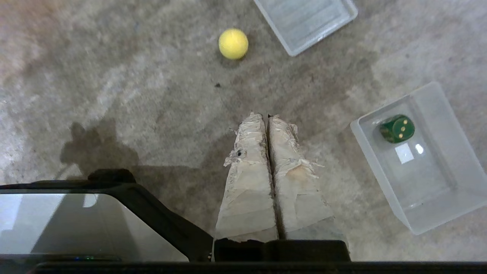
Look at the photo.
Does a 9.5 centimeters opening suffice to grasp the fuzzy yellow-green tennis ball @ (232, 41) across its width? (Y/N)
Y
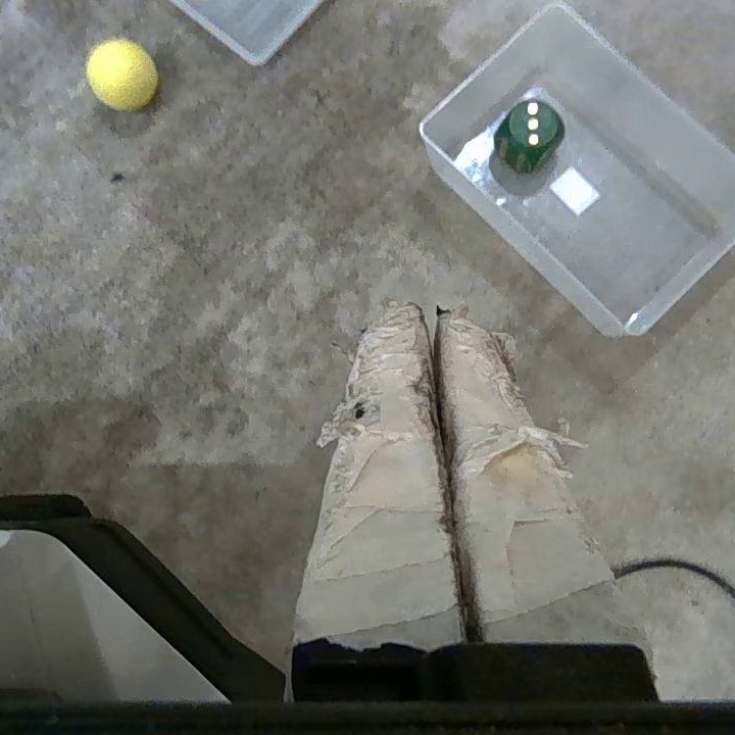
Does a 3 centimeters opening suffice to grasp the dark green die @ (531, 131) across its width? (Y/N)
N
